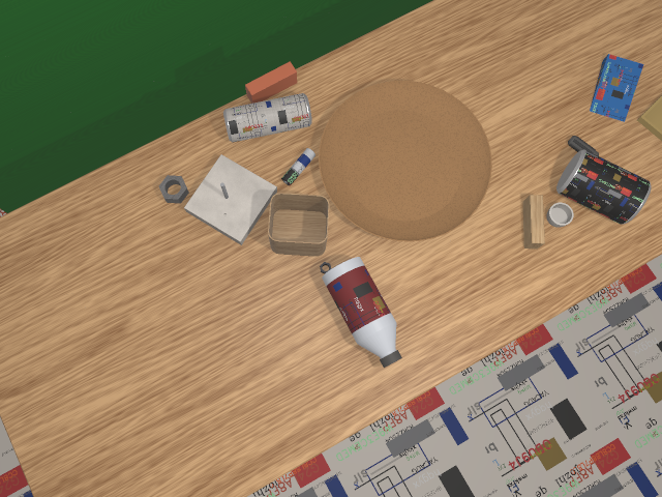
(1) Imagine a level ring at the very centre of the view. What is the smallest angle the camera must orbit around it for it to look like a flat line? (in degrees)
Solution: approximately 75 deg
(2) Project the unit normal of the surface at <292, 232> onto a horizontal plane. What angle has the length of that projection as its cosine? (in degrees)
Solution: approximately 90 deg
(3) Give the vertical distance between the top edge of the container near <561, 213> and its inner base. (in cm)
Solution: approximately 1.4 cm
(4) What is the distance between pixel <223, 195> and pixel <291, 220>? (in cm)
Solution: approximately 11.1 cm
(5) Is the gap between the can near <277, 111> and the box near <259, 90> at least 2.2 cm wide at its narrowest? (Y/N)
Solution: N
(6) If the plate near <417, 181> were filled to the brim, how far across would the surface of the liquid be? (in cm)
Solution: approximately 26.5 cm
